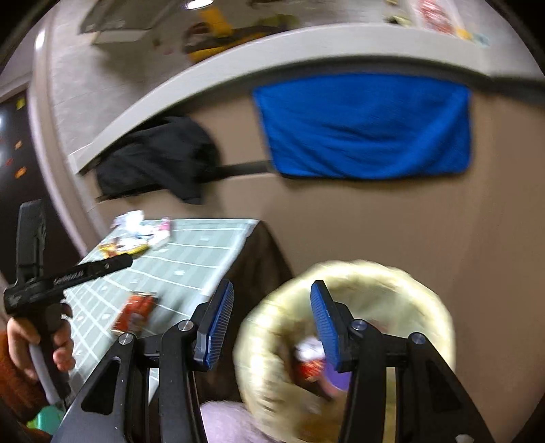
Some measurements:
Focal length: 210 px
Give the pixel coordinates of a yellow-lined trash bin.
(402, 301)
Is the spot at pixel (316, 253) or is the spot at pixel (378, 269) the farther one from the camera?
spot at pixel (316, 253)
Where in the image can you see the blue towel?
(364, 126)
